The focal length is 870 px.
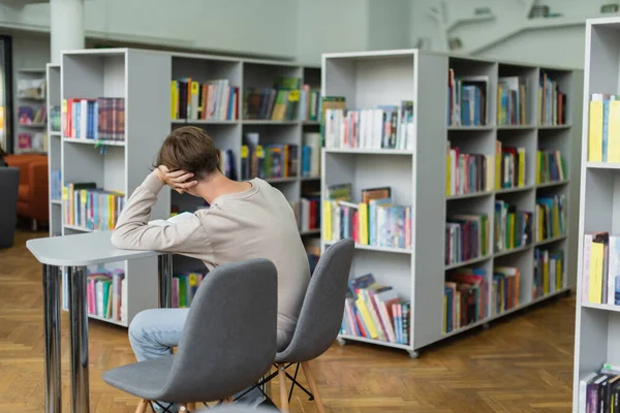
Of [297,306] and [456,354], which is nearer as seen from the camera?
[297,306]

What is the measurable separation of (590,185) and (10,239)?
703cm

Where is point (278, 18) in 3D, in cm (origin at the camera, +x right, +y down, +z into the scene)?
(-40, -237, 1097)

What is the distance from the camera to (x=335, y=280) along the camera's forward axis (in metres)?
3.13

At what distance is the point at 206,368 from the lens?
2643 millimetres

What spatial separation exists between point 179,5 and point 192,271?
4840mm

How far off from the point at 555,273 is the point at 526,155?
1.04 meters

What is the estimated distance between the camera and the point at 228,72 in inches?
254

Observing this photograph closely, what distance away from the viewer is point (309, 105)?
7.24 m

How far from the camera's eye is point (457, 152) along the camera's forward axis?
17.9ft

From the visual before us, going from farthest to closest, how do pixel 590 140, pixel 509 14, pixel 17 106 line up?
pixel 17 106, pixel 509 14, pixel 590 140

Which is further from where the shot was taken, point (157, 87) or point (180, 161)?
point (157, 87)

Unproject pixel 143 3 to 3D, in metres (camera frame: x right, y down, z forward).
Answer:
(-1.88, -2.28, 9.80)

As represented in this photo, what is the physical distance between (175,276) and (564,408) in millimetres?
2824

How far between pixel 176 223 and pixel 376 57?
248 centimetres

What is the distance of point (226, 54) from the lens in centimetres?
1059

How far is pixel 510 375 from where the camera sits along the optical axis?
4.83 metres

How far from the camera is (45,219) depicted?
33.8 feet

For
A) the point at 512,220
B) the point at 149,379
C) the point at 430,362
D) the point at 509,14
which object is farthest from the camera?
the point at 509,14

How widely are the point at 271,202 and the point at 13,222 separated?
6638mm

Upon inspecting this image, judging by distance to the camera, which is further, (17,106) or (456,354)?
(17,106)

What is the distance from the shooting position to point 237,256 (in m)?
3.08

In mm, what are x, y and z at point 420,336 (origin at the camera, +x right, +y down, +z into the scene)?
(657, 774, 5199)
